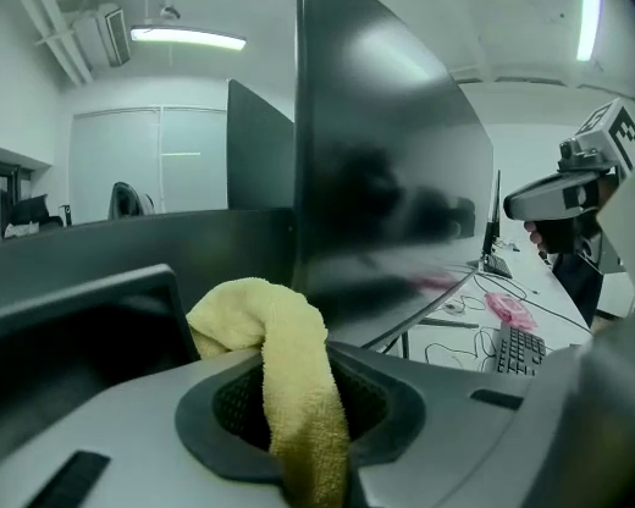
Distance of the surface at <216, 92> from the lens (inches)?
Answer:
68.2 in
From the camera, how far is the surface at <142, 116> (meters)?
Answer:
1.265 m
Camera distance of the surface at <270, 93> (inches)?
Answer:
86.0 in
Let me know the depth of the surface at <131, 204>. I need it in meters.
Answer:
0.566 m
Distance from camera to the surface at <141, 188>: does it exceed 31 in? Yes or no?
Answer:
Yes
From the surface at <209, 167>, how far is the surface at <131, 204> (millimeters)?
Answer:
1729 mm
